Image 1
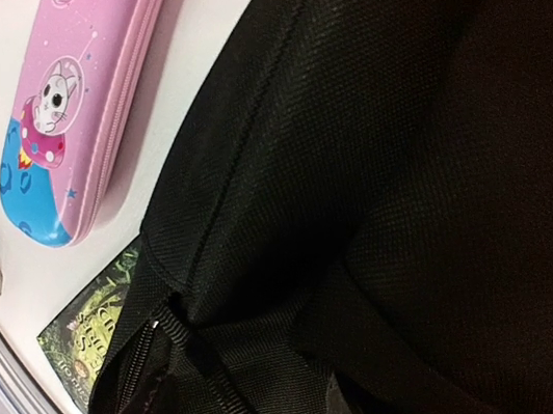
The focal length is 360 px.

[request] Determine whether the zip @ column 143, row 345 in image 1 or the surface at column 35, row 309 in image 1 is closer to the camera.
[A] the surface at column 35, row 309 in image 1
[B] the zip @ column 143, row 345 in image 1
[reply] [B]
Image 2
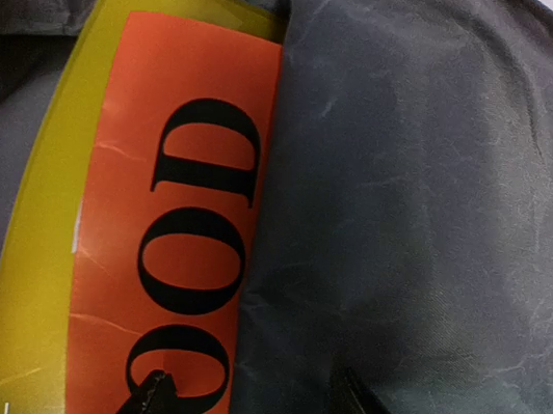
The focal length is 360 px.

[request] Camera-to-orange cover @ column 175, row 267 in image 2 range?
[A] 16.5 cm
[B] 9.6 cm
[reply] [B]
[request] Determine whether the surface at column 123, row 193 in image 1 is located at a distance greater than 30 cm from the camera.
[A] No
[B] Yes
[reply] [A]
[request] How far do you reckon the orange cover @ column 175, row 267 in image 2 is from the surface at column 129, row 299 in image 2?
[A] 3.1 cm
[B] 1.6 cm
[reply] [B]
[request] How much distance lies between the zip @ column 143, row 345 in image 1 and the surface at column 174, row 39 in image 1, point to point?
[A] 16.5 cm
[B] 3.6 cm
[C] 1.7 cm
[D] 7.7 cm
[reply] [A]
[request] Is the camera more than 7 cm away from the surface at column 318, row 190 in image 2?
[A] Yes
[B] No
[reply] [A]
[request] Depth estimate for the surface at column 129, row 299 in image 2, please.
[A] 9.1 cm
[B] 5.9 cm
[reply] [A]
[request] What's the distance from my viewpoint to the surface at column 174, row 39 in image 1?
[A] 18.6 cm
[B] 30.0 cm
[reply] [A]
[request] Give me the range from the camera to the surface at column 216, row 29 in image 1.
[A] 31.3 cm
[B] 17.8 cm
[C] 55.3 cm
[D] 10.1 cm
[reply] [B]
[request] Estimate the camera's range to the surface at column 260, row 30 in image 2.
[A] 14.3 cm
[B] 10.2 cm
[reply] [A]
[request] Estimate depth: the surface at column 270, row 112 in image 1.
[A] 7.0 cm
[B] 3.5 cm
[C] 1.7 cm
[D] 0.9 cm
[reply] [A]
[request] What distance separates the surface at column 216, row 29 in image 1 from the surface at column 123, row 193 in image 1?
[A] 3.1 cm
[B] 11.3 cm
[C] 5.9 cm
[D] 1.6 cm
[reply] [B]
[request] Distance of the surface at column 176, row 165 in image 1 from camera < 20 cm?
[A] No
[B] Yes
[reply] [B]
